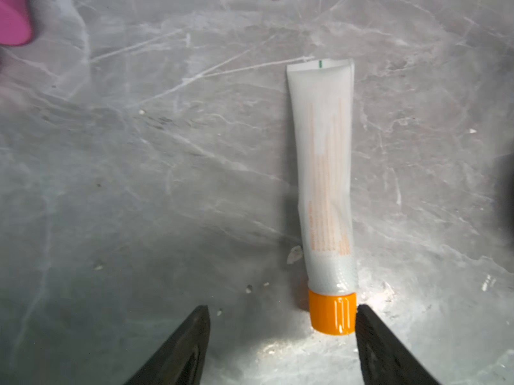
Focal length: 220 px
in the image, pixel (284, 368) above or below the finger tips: below
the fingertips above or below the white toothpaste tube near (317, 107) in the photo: below
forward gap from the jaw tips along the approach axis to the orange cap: 0.017 metres
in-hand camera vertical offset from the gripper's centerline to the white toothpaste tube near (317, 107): up: 0.070 metres
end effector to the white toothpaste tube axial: 0.098 metres
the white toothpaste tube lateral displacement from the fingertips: right: 0.020 metres
